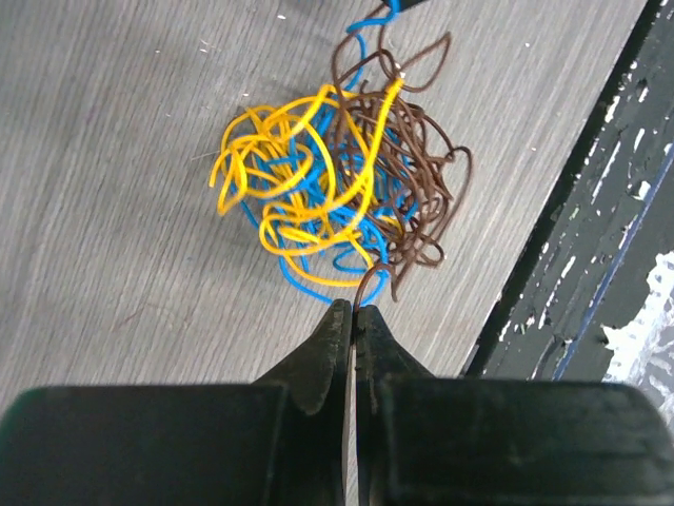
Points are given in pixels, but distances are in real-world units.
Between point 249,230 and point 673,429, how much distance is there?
15.15 inches

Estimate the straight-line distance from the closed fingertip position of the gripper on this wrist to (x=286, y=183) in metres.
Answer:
0.069

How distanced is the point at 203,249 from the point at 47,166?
66mm

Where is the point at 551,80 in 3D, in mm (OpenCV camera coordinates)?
(114, -91, 235)

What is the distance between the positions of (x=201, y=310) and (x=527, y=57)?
204 millimetres

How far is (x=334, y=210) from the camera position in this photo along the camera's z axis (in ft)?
0.596

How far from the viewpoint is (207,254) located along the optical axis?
207mm

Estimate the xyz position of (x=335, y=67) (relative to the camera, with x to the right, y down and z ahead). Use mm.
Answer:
(0, -77, 190)

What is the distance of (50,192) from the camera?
0.181 metres

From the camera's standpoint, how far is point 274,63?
19.2 cm

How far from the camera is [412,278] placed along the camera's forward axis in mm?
243

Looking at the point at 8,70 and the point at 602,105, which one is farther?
the point at 602,105

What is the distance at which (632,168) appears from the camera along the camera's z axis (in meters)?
0.270

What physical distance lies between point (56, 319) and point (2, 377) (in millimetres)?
33

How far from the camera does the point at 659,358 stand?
0.326 m

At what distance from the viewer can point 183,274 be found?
0.206 meters

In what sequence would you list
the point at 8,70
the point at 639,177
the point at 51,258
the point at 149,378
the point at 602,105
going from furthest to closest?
the point at 639,177 → the point at 602,105 → the point at 149,378 → the point at 51,258 → the point at 8,70

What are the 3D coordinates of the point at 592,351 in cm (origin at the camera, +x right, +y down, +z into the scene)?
(17.5, 6.7, 30.1)

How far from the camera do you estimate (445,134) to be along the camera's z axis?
8.88 inches

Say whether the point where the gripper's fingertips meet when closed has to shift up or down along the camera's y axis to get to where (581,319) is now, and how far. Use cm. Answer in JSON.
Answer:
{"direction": "down", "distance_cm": 2.5}

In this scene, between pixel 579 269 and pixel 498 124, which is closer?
pixel 498 124

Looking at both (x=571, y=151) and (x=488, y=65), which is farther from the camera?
(x=571, y=151)

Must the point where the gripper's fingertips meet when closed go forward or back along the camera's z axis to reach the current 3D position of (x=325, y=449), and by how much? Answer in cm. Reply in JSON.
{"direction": "back", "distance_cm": 9.5}

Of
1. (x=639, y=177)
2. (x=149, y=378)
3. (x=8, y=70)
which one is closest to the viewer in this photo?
(x=8, y=70)

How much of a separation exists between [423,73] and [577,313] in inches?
7.31

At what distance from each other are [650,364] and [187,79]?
358 mm

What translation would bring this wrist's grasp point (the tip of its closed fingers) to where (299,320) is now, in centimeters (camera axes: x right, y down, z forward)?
(-2.3, 1.5, 8.1)
